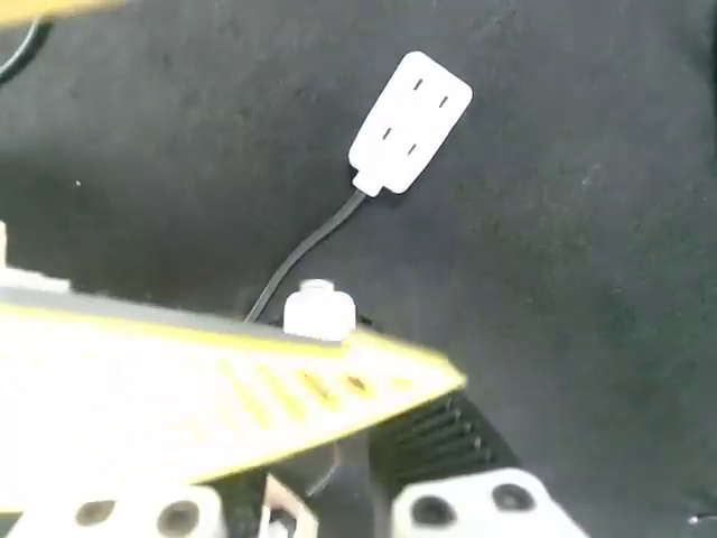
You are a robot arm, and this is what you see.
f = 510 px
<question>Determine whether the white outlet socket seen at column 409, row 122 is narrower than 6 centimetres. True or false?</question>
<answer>true</answer>
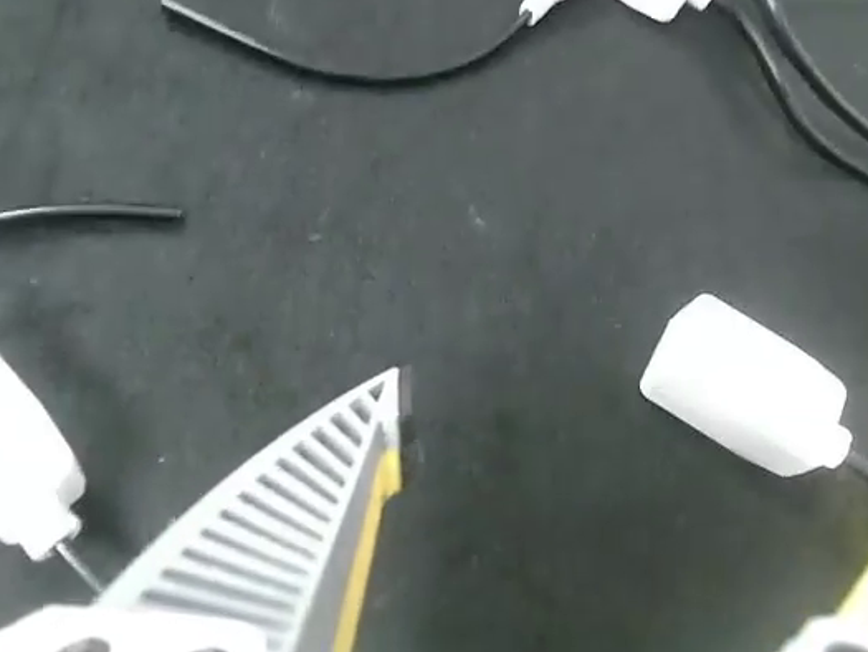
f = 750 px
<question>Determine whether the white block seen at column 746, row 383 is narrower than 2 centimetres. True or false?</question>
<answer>false</answer>
